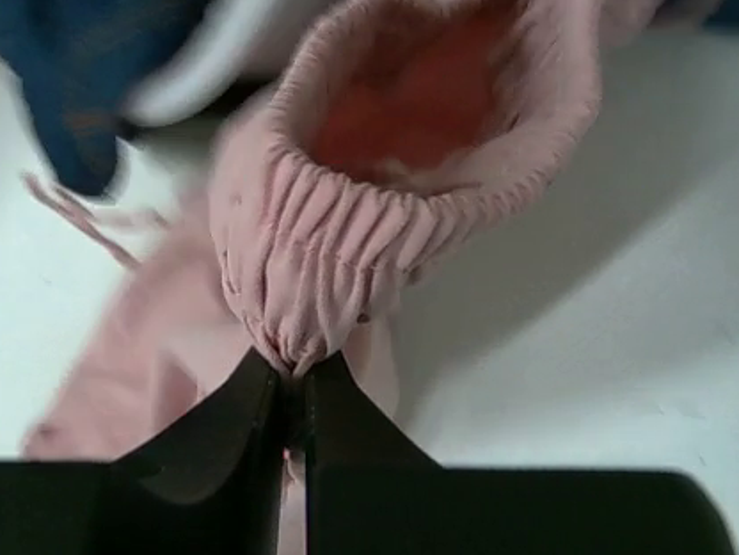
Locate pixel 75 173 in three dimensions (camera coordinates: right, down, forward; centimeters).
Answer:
(-15.9, -5.6, 36.5)

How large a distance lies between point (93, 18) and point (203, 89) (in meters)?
0.06

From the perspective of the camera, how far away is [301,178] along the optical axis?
0.12 meters

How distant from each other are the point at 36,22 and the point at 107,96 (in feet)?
0.16

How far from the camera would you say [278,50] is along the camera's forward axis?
34.7 centimetres

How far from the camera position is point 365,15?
0.15 metres

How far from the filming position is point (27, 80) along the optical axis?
0.33m

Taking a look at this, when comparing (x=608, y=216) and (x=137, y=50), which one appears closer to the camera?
(x=137, y=50)

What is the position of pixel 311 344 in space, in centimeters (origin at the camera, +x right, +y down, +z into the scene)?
(-1.0, 1.1, 12.0)

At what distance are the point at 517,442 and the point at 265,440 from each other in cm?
37.0

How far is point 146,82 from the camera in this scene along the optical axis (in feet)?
1.05

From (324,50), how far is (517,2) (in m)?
0.06

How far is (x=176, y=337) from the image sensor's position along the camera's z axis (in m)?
0.50

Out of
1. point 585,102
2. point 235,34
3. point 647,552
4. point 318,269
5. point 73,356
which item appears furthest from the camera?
point 73,356

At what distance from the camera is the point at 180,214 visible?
0.52 metres

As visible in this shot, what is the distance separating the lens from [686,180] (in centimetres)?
35.0

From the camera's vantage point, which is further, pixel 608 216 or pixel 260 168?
pixel 608 216

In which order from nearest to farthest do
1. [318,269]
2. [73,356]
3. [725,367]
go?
[318,269] < [725,367] < [73,356]

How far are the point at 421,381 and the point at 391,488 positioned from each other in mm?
427

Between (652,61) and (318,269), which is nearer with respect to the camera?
(318,269)

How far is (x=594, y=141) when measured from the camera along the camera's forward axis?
36.8 centimetres

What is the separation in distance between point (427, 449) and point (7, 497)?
1.474ft

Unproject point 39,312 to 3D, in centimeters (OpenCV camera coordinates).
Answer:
(-31.9, 3.4, 65.5)
